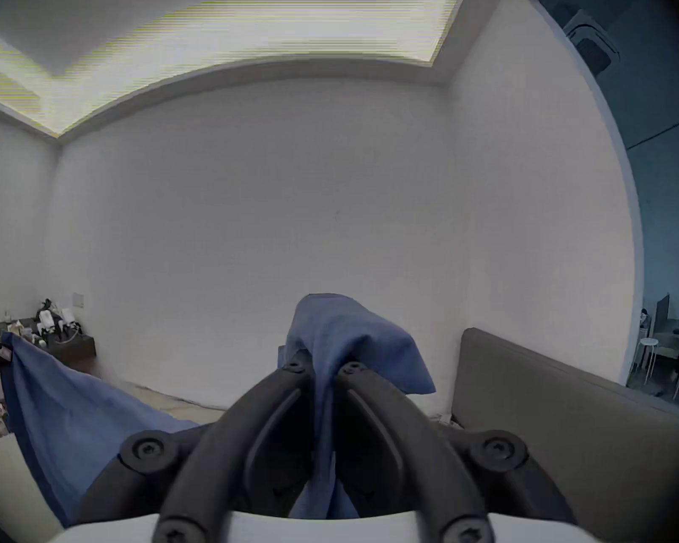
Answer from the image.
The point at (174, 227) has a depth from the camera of 1041 mm.
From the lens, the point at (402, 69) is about 1007 mm away.
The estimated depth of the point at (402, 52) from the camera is 938 mm.
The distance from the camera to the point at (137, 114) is 1002 mm.
